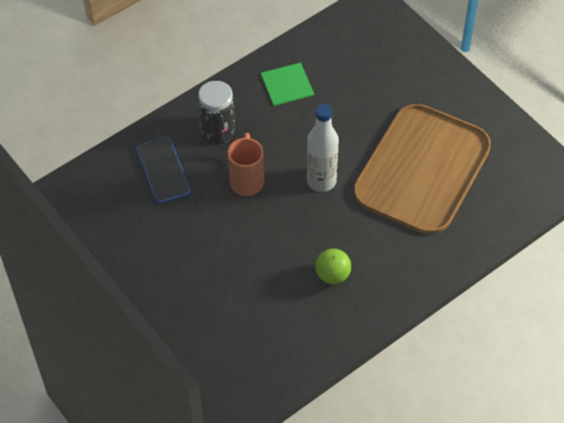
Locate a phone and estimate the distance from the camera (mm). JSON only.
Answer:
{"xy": [163, 170], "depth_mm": 2791}

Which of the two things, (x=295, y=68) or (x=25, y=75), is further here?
(x=25, y=75)

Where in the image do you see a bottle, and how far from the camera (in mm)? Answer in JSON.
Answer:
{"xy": [322, 152], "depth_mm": 2655}

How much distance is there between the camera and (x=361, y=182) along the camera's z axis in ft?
9.116

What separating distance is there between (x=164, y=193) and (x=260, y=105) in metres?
0.299

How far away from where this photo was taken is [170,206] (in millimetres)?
2752

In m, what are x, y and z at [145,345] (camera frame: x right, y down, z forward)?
(-0.219, 0.214, 2.202)

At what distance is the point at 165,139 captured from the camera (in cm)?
283.3

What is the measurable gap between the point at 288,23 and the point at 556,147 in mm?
1496

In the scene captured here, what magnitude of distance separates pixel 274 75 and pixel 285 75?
2.3cm

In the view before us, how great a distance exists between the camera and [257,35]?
13.531 ft

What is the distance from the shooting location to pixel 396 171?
2.794 m

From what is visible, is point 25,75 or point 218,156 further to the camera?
point 25,75

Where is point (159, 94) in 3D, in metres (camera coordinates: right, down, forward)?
(-0.356, -0.341, 4.002)

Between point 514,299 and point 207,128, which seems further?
point 514,299

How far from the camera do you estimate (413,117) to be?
112.94 inches

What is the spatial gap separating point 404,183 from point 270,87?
36.8cm

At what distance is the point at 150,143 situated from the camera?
2.829 metres

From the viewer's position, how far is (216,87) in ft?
9.040
